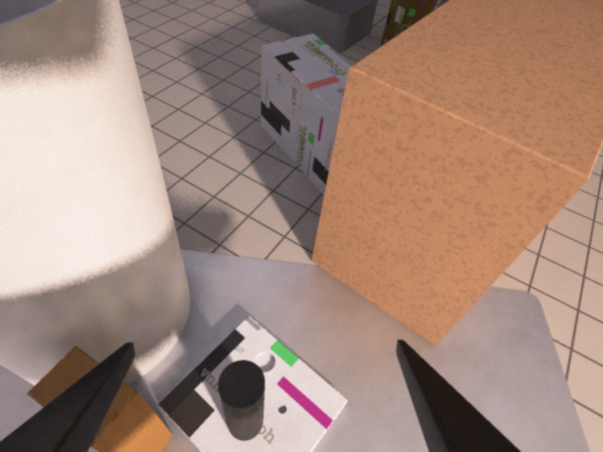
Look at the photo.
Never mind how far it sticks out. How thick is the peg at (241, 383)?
19mm
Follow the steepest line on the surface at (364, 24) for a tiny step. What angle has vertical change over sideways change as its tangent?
90 deg
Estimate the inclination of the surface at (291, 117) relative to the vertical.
0 deg
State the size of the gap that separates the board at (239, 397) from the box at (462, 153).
66mm
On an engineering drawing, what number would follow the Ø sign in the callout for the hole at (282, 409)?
5mm
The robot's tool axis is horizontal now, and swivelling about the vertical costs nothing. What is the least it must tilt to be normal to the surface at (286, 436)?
90 deg
